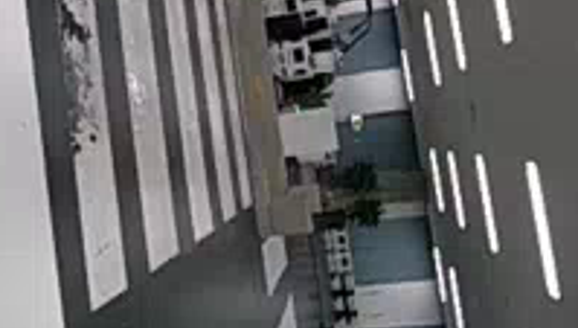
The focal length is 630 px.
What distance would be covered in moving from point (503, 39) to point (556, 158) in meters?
1.468

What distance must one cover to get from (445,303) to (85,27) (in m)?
11.420

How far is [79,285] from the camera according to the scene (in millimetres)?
2315

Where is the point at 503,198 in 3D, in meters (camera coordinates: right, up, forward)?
(2.380, -0.364, 7.663)

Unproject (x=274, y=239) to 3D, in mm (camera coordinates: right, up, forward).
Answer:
(-199, -870, 7597)

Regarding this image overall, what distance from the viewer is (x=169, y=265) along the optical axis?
3469 millimetres

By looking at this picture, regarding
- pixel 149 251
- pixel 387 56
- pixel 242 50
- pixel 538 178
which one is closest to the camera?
pixel 149 251

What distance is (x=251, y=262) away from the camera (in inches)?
234.53

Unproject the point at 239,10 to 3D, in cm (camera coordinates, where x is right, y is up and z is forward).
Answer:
(-56.2, 174.5, 702.3)

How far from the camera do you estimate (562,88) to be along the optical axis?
202.72 inches

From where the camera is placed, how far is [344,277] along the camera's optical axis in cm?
1343.4

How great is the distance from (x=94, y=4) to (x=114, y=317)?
139.1cm

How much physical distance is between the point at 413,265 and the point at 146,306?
10782 millimetres

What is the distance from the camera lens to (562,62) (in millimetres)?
5047

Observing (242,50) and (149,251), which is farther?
(242,50)

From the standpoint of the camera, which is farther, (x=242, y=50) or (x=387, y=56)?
(x=387, y=56)

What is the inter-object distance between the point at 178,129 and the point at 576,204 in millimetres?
3227

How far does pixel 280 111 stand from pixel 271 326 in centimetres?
332.9

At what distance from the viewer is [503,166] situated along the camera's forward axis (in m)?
7.409

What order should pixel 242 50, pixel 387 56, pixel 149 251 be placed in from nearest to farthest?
1. pixel 149 251
2. pixel 242 50
3. pixel 387 56

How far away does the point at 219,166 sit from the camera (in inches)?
200.60

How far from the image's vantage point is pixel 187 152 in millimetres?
4097
